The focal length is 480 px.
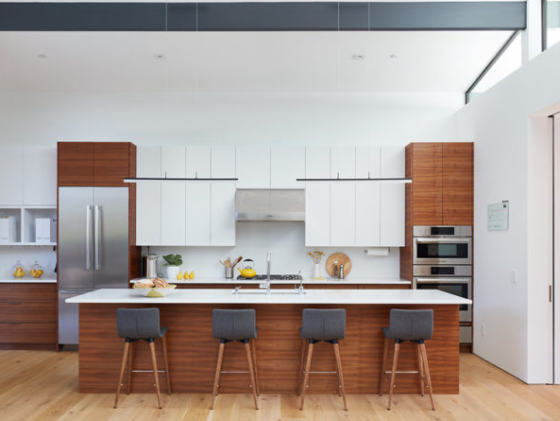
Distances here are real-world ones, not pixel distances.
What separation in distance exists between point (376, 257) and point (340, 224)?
30.1 inches

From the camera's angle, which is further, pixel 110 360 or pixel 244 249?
pixel 244 249

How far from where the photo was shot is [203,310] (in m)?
4.32

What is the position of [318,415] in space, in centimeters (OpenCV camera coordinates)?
(30, 159, 371)

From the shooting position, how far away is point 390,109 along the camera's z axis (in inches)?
261

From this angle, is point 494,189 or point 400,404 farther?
point 494,189

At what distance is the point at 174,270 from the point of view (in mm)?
6317

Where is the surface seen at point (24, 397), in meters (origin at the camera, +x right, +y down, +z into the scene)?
(-2.20, 1.61, 4.19)

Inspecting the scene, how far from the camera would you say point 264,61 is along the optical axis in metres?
5.56

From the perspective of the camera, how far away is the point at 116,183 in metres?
5.97

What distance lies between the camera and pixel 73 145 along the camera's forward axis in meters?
5.94

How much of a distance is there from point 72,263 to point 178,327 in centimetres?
227

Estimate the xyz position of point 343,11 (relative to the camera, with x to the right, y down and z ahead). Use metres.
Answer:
(0.59, -1.85, 4.55)

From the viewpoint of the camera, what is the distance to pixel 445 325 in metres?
4.23

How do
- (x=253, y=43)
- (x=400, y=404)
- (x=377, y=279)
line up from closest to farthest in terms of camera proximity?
(x=400, y=404)
(x=253, y=43)
(x=377, y=279)

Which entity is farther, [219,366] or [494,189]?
[494,189]

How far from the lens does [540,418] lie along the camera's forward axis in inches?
141

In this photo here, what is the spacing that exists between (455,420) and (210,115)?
480cm

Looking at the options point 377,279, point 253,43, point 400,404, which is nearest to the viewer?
point 400,404

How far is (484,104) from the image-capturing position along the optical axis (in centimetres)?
550

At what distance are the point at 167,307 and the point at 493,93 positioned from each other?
408cm

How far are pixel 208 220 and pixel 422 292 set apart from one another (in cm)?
291

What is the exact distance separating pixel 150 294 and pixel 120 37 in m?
2.61
